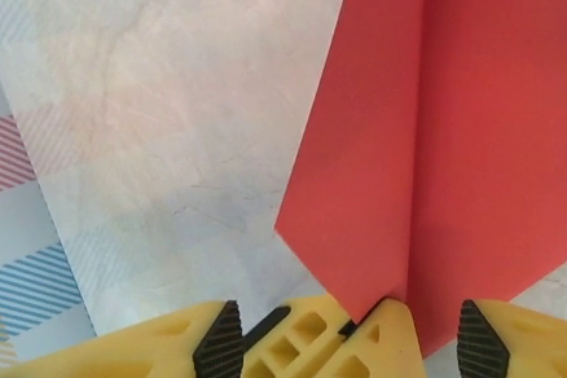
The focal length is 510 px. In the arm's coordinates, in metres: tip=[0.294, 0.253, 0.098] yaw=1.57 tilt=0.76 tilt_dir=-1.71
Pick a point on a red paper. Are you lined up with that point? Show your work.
Red paper: at (478, 144)
Where the gripper would land if it went straight down: (545, 172)
Offset right in the image ≈ -0.022 m
Offset up in the image ≈ 0.004 m
Image right, in the arm's axes = (cos(yaw), sin(yaw)) = (cos(1.57), sin(1.57)) = (0.001, 1.000)
Image up, in the arm's axes = (-sin(yaw), cos(yaw)) = (-1.000, 0.001)
Move = offset right * image right + offset up * image up = -0.022 * (0.001, 1.000) + 0.004 * (-1.000, 0.001) = (-0.004, -0.022) m
New position = tip + move = (0.294, 0.253) + (-0.004, -0.022) = (0.290, 0.231) m
Length of the move = sqrt((-0.004)^2 + (-0.022)^2) = 0.022 m
Lined up (within 0.02 m)? 0.022 >= 0.02, so no
